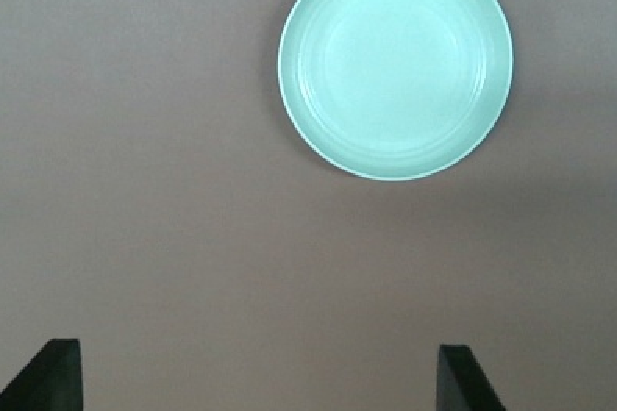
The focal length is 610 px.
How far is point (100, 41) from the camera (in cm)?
54.3
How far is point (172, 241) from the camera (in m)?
0.572
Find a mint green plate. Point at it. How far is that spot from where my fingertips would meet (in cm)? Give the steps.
Where the fingertips would meet: pixel (260, 374), depth ~ 16.4 cm
Mint green plate: pixel (395, 44), depth ~ 53.3 cm
Ahead = object depth - fingertip depth = 53.3 - 16.4 = 36.9 cm
Right of the fingertips ~ 9.6 cm
Down from the fingertips ~ -15.1 cm
Distance = sqrt(ahead**2 + right**2 + down**2) = sqrt(36.9**2 + 9.6**2 + (-15.1)**2) = 41.0 cm
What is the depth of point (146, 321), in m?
0.585
